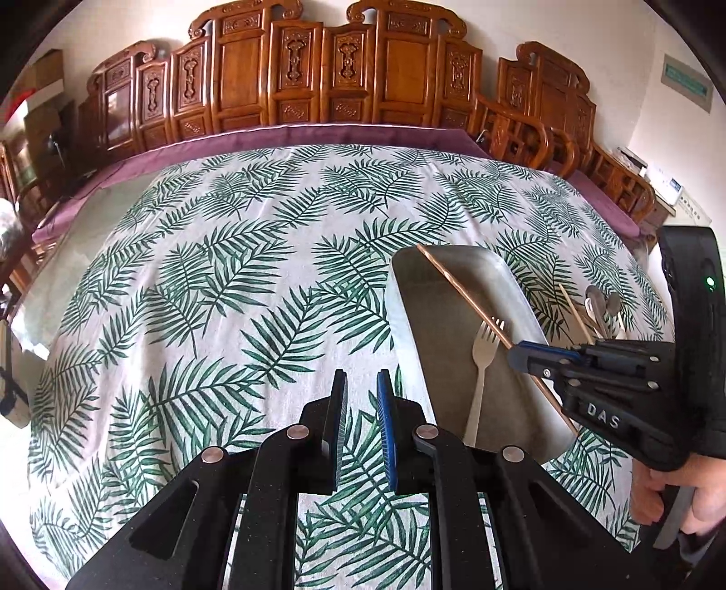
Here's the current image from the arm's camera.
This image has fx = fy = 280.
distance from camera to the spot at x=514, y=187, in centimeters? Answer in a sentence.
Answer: In camera coordinates, the spot at x=514, y=187 has a depth of 49.2 cm.
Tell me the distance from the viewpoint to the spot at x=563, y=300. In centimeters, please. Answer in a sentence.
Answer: From the lens, the spot at x=563, y=300 is about 30.7 cm away.
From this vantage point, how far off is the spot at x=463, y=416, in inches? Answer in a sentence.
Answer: Relative to the camera, the spot at x=463, y=416 sits at a depth of 8.4 in.
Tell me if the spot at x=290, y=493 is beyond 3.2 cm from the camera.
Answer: yes
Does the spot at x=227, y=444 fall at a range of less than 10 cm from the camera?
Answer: no
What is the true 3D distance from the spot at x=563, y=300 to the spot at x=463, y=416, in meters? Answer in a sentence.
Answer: Measured point to point, the spot at x=563, y=300 and the spot at x=463, y=416 are 0.233 m apart.
